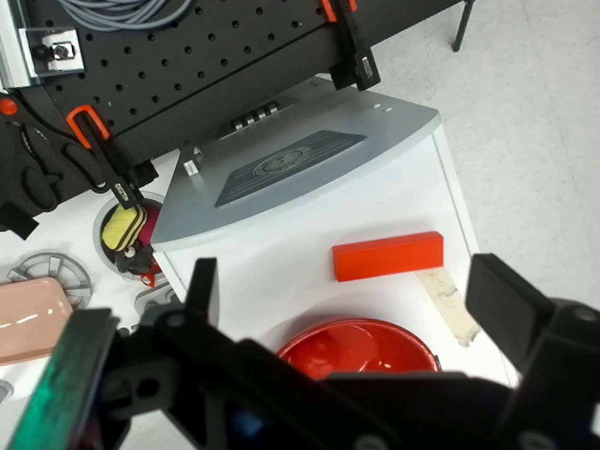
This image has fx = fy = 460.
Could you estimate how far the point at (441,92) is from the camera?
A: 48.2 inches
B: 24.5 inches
A
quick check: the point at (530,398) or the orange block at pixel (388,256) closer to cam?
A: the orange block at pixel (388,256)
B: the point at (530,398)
B
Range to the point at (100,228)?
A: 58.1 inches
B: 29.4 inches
B
